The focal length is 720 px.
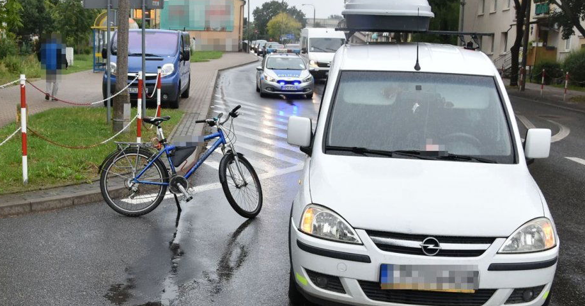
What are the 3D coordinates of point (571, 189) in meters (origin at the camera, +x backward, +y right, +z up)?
(-9.79, 3.79, -0.49)

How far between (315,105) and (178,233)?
52.0 feet

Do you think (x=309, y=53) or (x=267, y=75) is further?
(x=309, y=53)

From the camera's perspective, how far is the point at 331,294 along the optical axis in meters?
4.26

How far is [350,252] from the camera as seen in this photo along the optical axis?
415 cm

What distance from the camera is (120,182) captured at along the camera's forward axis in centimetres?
749

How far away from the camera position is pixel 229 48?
66.4m

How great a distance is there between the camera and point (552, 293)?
5.34 metres

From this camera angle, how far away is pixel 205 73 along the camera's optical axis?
36.9 meters

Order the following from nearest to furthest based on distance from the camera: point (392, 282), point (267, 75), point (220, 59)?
1. point (392, 282)
2. point (267, 75)
3. point (220, 59)

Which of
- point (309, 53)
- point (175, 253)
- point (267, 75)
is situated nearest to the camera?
point (175, 253)

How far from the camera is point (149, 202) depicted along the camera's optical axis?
25.0 feet

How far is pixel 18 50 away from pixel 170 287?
101 ft

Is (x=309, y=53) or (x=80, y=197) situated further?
(x=309, y=53)

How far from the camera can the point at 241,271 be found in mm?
5770

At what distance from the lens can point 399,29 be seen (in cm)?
704

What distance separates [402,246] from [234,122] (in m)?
13.0

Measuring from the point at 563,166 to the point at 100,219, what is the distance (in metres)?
7.78

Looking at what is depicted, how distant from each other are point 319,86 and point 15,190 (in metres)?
24.6

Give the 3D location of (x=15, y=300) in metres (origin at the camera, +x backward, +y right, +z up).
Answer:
(-4.99, -1.91, -1.02)

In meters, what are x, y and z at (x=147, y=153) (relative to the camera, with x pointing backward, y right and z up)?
(-7.54, -1.52, 0.00)

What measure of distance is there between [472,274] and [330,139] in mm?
1552

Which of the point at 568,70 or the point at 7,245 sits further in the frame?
the point at 568,70
